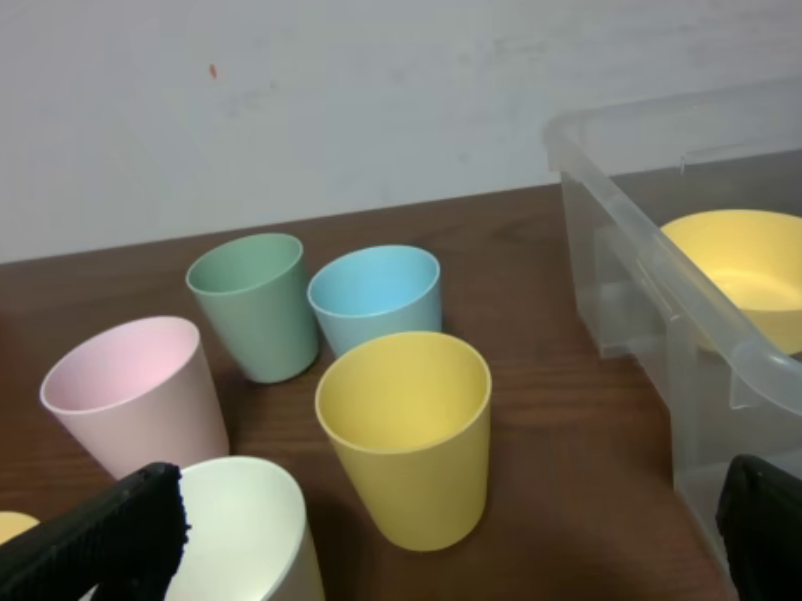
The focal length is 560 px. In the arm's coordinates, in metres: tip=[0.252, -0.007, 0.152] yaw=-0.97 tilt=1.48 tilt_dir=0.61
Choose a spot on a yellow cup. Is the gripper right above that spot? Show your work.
Yellow cup: at (404, 392)
Going straight down, the gripper lands: below the image
Offset right in the image ≈ -0.031 m
Offset up in the image ≈ 0.151 m
Image right, in the arm's axes = (cos(yaw), sin(yaw)) = (cos(-0.97), sin(-0.97)) = (0.565, -0.825)
Image up, in the arm's axes = (-sin(yaw), cos(yaw)) = (0.825, 0.565)
Move = offset right · image right + offset up · image up = -0.031 · (0.565, -0.825) + 0.151 · (0.825, 0.565) = (0.107, 0.111) m
New position = tip + move = (0.252, -0.007) + (0.107, 0.111) = (0.359, 0.104) m
Distance to move = √(0.107² + 0.111²) = 0.154 m
Lined up (within 0.02 m)? 0.154 ≥ 0.02, so no
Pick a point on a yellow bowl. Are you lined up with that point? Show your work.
Yellow bowl: at (776, 260)
Going straight down, the gripper lands: below the image
Offset right in the image ≈ 0.208 m
Offset up in the image ≈ 0.259 m
Image right, in the arm's axes = (cos(yaw), sin(yaw)) = (cos(-0.97), sin(-0.97)) = (0.565, -0.825)
Image up, in the arm's axes = (-sin(yaw), cos(yaw)) = (0.825, 0.565)
Move = offset right · image right + offset up · image up = 0.208 · (0.565, -0.825) + 0.259 · (0.825, 0.565) = (0.331, -0.025) m
New position = tip + move = (0.252, -0.007) + (0.331, -0.025) = (0.583, -0.032) m
Distance to move = √(0.331² + (-0.025)²) = 0.332 m
Lined up (within 0.02 m)? 0.332 ≥ 0.02, so no
